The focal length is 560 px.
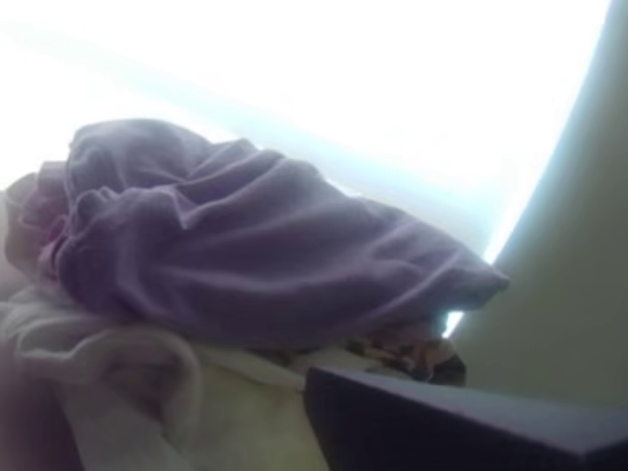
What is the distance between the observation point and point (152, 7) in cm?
59.4

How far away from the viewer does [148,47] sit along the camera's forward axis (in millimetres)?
609

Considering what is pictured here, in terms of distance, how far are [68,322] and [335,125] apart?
52.7 cm

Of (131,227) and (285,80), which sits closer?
(131,227)

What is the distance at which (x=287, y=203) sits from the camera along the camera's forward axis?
1.077 ft

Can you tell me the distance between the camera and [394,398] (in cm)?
8.2

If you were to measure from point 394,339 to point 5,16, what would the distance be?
551 millimetres

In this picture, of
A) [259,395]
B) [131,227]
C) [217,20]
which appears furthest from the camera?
[217,20]

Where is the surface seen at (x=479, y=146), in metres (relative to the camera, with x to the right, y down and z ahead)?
(0.246, -0.124, 0.777)

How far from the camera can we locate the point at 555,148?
0.80m

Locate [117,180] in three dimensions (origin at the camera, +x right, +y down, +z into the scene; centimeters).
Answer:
(-10.3, -2.9, 27.9)

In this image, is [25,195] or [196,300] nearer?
[196,300]

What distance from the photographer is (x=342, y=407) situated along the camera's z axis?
9.7cm

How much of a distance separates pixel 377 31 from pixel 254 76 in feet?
0.57

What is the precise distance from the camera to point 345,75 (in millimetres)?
689

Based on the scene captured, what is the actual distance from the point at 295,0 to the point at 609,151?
0.56 meters

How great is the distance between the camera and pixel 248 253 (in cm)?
28.3

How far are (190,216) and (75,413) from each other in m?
0.11

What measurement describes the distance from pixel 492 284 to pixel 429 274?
5.3cm

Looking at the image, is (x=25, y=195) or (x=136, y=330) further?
(x=25, y=195)

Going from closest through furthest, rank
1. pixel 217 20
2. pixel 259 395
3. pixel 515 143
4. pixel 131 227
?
pixel 131 227 → pixel 259 395 → pixel 217 20 → pixel 515 143

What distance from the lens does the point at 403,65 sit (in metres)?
0.70

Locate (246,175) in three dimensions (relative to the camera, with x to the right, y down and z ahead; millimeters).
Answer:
(-38, -35, 320)
